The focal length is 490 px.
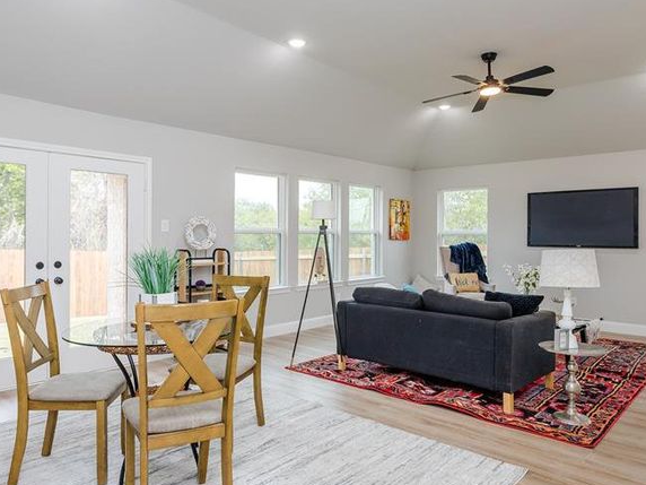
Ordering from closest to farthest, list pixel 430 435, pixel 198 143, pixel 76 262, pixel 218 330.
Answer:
pixel 218 330, pixel 430 435, pixel 76 262, pixel 198 143

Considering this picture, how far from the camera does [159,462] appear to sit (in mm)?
2770

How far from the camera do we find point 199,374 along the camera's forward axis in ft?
6.98

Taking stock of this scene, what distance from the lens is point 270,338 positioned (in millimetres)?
6064

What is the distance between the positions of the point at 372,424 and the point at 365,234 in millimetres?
4659

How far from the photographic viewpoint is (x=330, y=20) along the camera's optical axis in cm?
400

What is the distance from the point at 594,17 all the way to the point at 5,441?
5.22 metres

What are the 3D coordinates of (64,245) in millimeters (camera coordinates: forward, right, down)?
(4365, -2336, 32)

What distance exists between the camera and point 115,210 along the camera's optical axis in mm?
4723

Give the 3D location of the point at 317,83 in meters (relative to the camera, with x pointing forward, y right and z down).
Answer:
(5.46, -0.06, -1.79)

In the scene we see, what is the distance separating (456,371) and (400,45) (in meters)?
2.94

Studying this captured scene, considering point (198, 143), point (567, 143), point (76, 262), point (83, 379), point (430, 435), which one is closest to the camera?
point (83, 379)

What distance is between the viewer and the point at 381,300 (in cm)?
442

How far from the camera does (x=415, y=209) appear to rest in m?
8.59

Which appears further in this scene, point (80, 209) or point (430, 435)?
point (80, 209)

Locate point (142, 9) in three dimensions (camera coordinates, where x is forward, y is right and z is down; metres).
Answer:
(3.73, -1.39, -1.79)

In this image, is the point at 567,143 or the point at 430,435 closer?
the point at 430,435

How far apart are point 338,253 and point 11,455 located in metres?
4.99

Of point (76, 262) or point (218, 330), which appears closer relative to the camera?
point (218, 330)

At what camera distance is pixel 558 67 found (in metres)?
5.13

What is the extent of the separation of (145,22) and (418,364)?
3553 millimetres

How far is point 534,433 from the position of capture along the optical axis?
3.21 meters

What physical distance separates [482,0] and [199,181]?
3352mm
